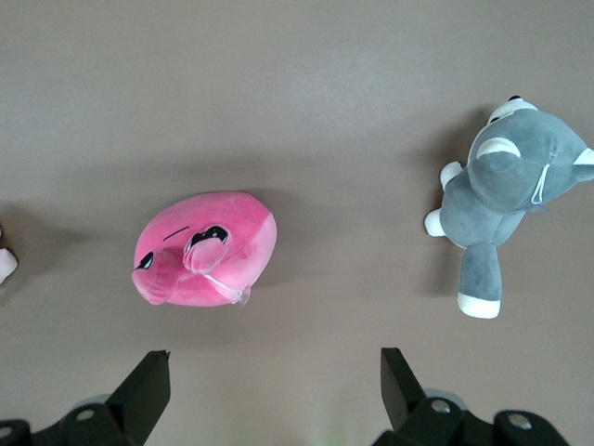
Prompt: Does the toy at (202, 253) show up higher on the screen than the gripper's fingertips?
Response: yes

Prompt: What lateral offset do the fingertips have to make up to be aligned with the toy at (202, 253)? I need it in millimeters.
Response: left by 83 mm

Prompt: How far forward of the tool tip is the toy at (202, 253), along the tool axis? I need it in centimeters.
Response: 19.4 cm

